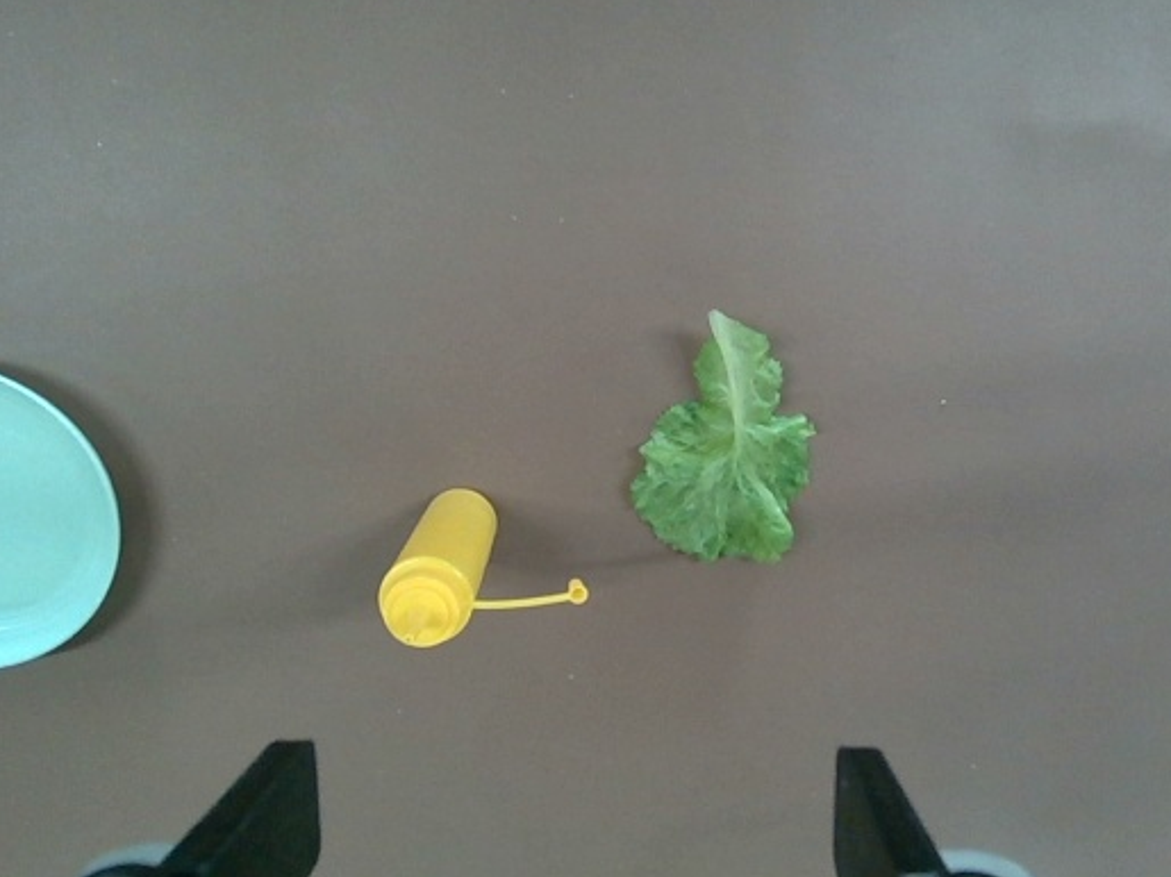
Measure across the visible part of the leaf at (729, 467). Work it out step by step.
Actual span ~ 13.8 cm
Edge pixels: (687, 554), (780, 367)
Span in pixels = sqrt((780 - 687)**2 + (554 - 367)**2) = 209 px
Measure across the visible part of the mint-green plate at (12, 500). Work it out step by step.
Actual span ~ 18.1 cm
Edge pixels: (14, 382), (14, 662)
Span in pixels = 662 - 382 = 280 px
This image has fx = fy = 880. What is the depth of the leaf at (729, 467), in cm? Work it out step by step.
Distance from the camera = focal length * actual span / span in pixels = 880 * 13.8 / 209 = 58.1 cm
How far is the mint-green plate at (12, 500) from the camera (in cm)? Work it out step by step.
Distance from the camera = focal length * actual span / span in pixels = 880 * 18.1 / 280 = 56.9 cm
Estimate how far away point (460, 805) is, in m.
0.631
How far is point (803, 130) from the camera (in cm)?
54.3
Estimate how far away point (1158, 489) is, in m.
0.616
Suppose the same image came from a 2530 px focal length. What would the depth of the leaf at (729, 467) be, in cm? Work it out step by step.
Distance from the camera = focal length * actual span / span in pixels = 2530 * 13.8 / 209 = 167.1 cm
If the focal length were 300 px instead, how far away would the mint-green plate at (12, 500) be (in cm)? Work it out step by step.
Distance from the camera = focal length * actual span / span in pixels = 300 * 18.1 / 280 = 19.4 cm
